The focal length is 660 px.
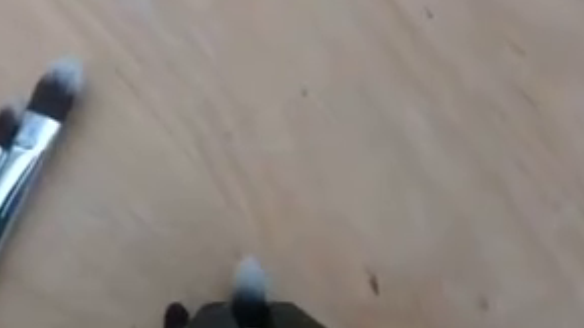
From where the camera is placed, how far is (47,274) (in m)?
0.089

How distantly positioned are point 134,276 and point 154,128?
0.022 metres

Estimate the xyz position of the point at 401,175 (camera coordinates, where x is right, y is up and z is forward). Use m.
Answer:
(0.016, -0.002, 0.104)

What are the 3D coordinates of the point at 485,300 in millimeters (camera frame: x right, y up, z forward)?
(28, -21, 102)

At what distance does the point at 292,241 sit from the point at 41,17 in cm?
5.1

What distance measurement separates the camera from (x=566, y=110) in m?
0.112

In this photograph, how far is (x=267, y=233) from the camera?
97mm

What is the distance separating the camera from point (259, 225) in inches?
3.82

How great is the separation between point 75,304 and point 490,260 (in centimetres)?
6.2

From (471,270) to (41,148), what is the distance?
6.6 cm

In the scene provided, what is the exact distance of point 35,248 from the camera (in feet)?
0.292

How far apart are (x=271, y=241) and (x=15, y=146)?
1.58 inches

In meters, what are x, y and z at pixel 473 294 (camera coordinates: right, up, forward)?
(0.027, -0.020, 0.102)

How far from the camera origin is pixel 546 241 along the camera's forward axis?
0.106 meters

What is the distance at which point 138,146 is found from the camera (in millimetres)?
96

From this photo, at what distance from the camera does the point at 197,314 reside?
9.3cm

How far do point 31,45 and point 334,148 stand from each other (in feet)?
0.159

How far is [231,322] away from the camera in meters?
0.091
